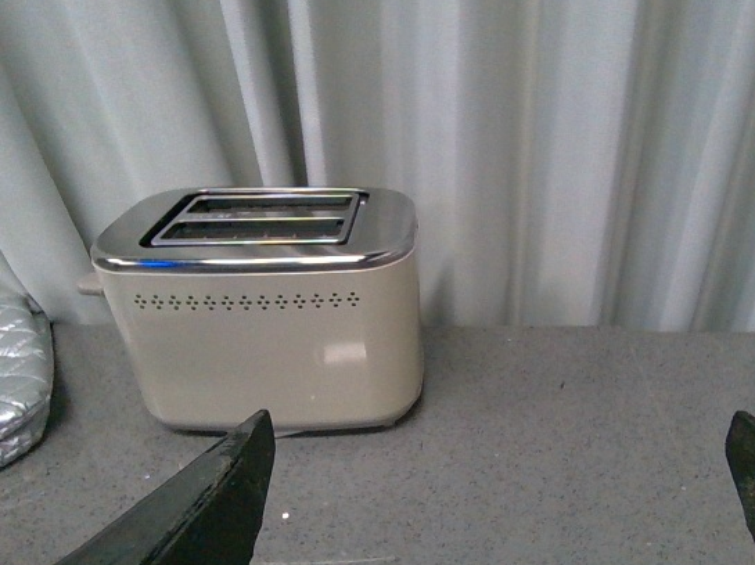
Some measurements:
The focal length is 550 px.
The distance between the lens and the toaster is 16.0 inches.
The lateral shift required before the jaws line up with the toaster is 5.8 inches to the left.
